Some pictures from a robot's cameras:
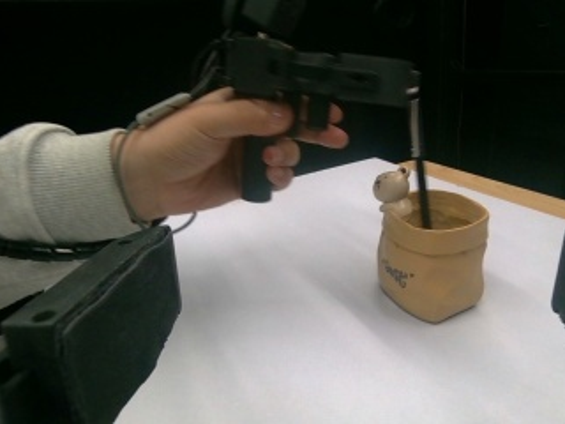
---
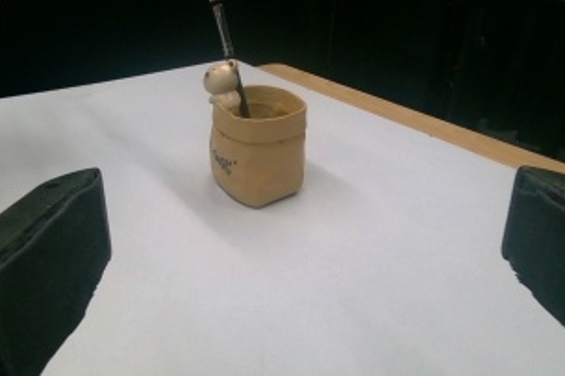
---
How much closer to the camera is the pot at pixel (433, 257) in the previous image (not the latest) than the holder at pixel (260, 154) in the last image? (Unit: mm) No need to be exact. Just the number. 39
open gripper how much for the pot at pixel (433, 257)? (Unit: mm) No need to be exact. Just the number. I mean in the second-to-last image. 77
